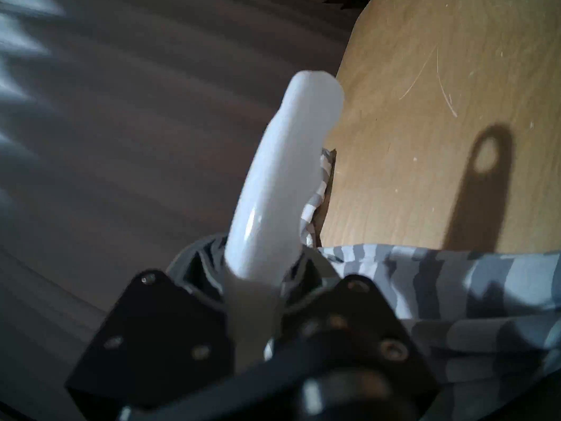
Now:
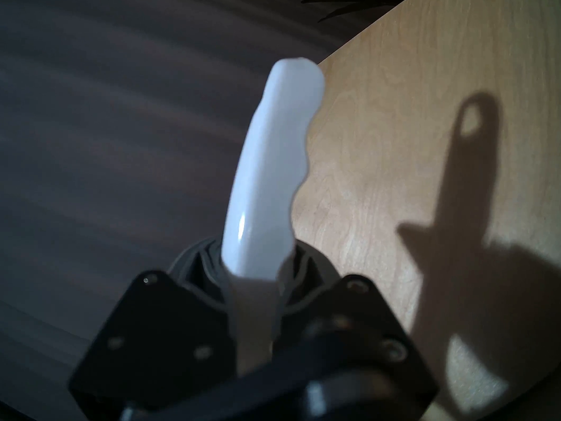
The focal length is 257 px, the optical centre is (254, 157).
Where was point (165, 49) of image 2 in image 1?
[220, 44]
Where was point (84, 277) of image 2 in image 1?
[119, 245]
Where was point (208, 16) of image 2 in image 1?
[258, 18]
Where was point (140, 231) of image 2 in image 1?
[180, 204]
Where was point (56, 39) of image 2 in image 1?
[125, 29]
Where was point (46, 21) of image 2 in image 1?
[117, 14]
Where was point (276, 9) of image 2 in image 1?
[317, 16]
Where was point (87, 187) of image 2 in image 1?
[136, 158]
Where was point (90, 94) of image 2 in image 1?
[151, 76]
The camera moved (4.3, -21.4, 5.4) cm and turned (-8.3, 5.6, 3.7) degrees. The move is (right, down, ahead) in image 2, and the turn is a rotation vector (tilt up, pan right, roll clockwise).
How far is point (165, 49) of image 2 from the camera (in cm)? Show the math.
Match in image 1: (220, 44)
Lens distortion: small
Corrected for the turn = (220, 44) rotated by (8.3, -5.6, -3.7) degrees = (181, -3)
Shift in y = -3 − 49 = -52 px
Pixels from centre = -3 − 157 = -160 px
Depth = (focal length × move down − pixels from centre × move ahead) ÷ shift = (257 × (-21.4) − (-160) × 5.4) ÷ (-52) = (-5499.8 − (-864)) ÷ (-52) = -4635.8 ÷ (-52) = 89.2 cm
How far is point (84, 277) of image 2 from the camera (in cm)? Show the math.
Match in image 1: (119, 245)
Lens distortion: too large to triangulate
Depth ≈ 89.9 cm
